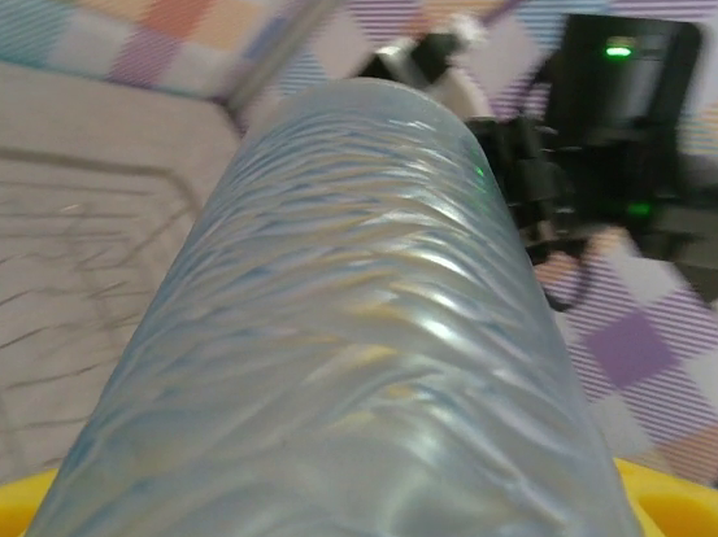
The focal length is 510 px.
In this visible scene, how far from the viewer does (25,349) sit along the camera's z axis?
1.289ft

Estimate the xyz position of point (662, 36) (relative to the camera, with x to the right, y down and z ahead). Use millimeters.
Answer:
(147, -112, 256)

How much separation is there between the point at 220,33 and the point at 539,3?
0.449 m

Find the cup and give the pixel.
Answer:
[351,361]

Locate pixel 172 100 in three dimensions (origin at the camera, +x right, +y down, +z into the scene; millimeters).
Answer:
(-282, -253, 758)

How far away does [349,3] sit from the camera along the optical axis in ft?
2.648

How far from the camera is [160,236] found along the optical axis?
22.86 inches

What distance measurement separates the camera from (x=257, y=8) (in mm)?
761

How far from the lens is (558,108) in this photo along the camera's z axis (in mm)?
276

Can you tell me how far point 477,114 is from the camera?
26.2cm

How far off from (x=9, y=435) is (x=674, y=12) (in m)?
0.812

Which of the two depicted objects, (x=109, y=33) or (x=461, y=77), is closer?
(x=461, y=77)

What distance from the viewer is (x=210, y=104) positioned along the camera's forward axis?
2.762ft

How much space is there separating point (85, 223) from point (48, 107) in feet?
0.529

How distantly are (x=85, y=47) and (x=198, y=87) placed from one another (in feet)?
0.735

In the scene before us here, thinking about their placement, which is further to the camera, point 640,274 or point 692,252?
point 640,274

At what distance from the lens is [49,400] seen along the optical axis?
1.263 feet

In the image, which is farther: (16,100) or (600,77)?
(16,100)
